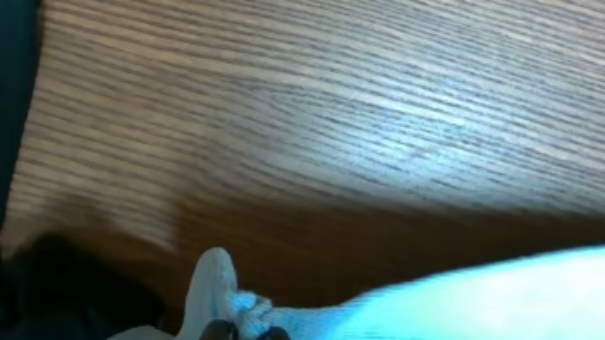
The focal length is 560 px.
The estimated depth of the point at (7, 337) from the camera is 0.19 meters.
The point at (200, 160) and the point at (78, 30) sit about 0.07 meters from each other.
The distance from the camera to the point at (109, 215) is 0.23 meters.
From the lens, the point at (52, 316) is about 0.20 meters away.
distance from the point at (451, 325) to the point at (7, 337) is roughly 0.15 meters
